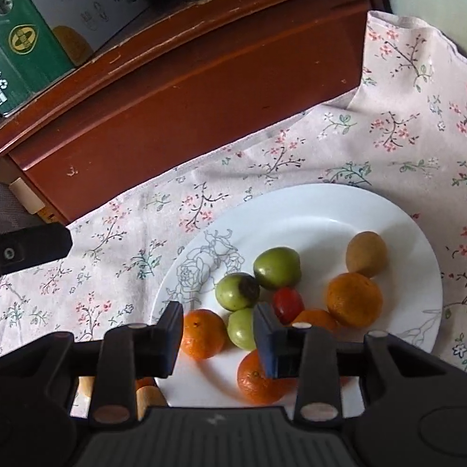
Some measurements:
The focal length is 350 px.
Operator: How much jaw opening does the green fruit seen at (236, 290) require? A rough figure will do. Spell it out.
Robot: One inch.
Operator: distance camera the orange seen at (204, 333)
A rough figure will do. Spell it out.
Robot: Nine inches.
Operator: From where this photo was taken, how far away is the white plate? A rough figure will do. Spell it out.
Robot: Eleven inches.
Operator: Estimate the true distance between the orange seen at (204, 333) and the white plate seen at (315, 220). A rough figure will do. Spell it out.
Robot: Five inches.
